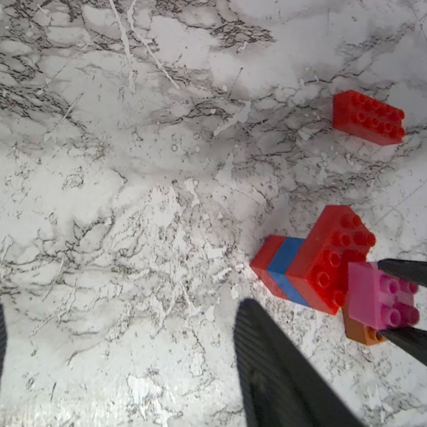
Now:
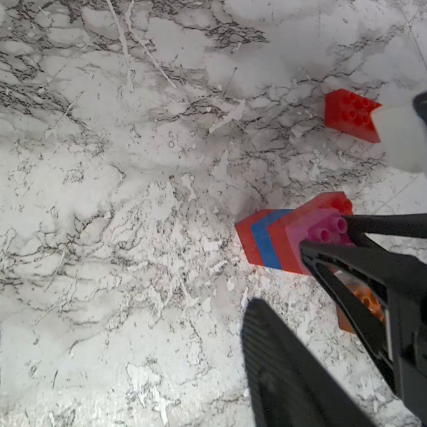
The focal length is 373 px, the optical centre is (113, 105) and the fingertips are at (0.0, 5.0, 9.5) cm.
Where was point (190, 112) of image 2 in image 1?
[193, 114]
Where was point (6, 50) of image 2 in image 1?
[4, 50]
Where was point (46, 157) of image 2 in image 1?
[44, 162]
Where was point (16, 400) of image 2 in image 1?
[13, 413]
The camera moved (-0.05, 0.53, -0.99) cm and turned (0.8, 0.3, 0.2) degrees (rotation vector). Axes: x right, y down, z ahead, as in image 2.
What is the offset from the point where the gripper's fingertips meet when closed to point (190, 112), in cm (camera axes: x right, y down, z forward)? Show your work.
In image 1: (193, 114)
Lens distortion: small
Without the rotation = (193, 114) rotated by (-0.8, -0.3, -0.2) degrees = (191, 119)
Disparity in y = 119 - 112 = 7 px, too small to triangulate
Depth by eye ≈ 30.8 cm
Right of the camera = (x - centre x) * depth / focal length = (190 - 113) * 30.8 / 373 = 6.4 cm
Down from the camera = (y - centre y) * depth / focal length = (112 - 105) * 30.8 / 373 = 0.6 cm
From the fingertips = (right, down, depth) - fingertips = (6.4, 0.6, 30.8) - (0.0, 5.0, 9.5) = (6.4, -4.4, 21.3) cm
Between the fingers? no
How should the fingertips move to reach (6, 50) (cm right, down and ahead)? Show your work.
In image 1: (4, 50)
Lens distortion: small
Without the rotation = (4, 50) rotated by (-0.8, -0.3, -0.2) degrees = (2, 56)
Disparity in y = 56 - 50 = 6 px, too small to triangulate
Depth by eye ≈ 27.0 cm
Right of the camera ≈ -7.7 cm
Down from the camera ≈ -3.8 cm
From the fingertips = (right, down, depth) - fingertips = (-7.7, -3.8, 27.0) - (0.0, 5.0, 9.5) = (-7.7, -8.8, 17.5) cm
Between the fingers? no
